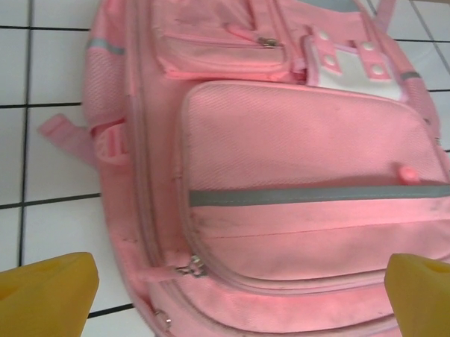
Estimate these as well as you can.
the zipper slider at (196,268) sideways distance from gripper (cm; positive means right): -2.4
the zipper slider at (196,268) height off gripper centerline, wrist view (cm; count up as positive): -5.3
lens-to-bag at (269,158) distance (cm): 20.6
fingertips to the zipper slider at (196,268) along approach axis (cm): 5.0
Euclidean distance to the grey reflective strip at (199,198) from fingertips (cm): 8.4
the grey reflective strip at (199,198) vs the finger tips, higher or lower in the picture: higher
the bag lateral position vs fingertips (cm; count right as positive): +2.0
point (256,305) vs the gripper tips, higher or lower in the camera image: lower
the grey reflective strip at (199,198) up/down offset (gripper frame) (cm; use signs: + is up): -2.6
